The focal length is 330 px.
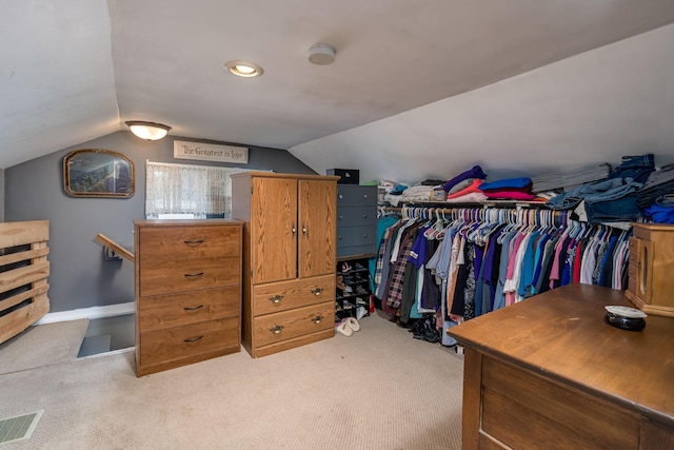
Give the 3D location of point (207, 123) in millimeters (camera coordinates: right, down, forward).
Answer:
(-1303, -1021, 3363)

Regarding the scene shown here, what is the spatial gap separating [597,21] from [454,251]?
1.81 metres

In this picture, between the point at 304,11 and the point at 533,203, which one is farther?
the point at 533,203

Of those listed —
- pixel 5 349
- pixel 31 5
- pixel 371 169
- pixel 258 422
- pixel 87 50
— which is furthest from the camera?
pixel 371 169

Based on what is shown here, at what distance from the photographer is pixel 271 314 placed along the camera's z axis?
280 centimetres

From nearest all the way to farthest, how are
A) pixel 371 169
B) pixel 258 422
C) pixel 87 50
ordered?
pixel 87 50, pixel 258 422, pixel 371 169

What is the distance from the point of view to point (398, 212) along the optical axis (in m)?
3.91

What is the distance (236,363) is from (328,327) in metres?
0.88

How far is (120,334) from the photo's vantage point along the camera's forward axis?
3.51 m

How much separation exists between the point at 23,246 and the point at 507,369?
4.12 metres

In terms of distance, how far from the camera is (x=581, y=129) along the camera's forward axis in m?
2.19

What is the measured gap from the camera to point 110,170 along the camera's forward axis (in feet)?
12.0

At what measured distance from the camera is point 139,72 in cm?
203

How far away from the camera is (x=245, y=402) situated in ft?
7.07

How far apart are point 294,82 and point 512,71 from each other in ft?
4.39

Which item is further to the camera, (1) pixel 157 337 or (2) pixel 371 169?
(2) pixel 371 169

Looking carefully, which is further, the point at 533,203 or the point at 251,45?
the point at 533,203

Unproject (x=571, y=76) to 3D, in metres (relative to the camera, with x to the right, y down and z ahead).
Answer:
(1.32, -0.84, 1.88)

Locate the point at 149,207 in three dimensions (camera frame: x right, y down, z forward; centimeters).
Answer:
(-218, -21, 386)

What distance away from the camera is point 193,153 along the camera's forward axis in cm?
411

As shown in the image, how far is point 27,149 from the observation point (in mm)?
2898

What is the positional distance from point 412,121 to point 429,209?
0.95 metres

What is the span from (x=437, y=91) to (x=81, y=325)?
4.02m
